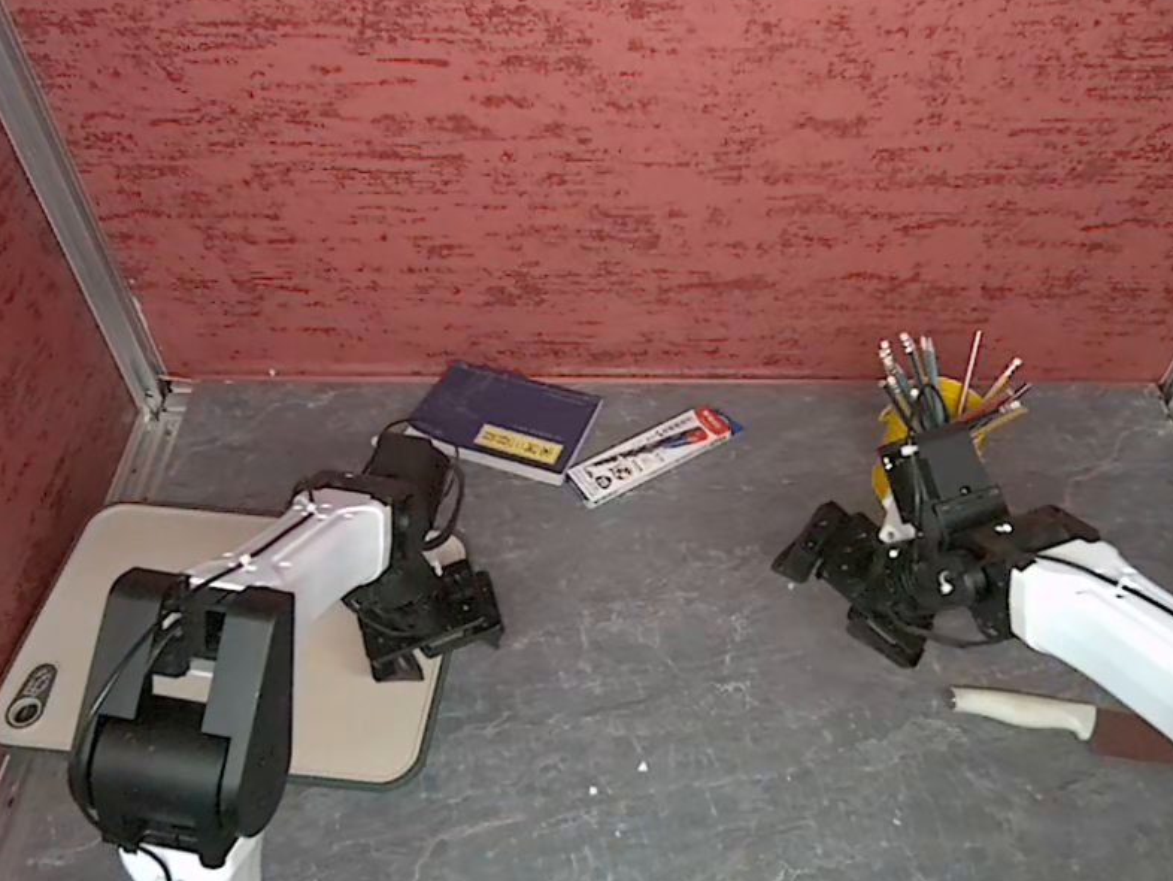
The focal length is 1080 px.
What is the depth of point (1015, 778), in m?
0.937
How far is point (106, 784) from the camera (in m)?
0.538
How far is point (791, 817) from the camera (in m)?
0.915
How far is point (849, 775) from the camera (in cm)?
93.9
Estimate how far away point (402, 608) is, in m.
0.860
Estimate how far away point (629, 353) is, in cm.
124.7
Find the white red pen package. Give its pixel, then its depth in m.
(679, 439), 1.162 m
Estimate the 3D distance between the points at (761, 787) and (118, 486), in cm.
77.5
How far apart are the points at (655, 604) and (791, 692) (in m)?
0.156
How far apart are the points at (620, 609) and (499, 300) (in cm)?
37.3
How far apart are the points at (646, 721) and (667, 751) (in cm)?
3.4
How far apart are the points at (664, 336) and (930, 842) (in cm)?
60.0
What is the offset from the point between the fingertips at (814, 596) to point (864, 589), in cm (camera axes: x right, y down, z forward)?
1.9, -1.7, -10.7
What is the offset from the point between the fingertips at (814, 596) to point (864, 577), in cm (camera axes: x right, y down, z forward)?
1.9, -2.6, -10.8
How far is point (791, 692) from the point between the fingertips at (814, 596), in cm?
11.6
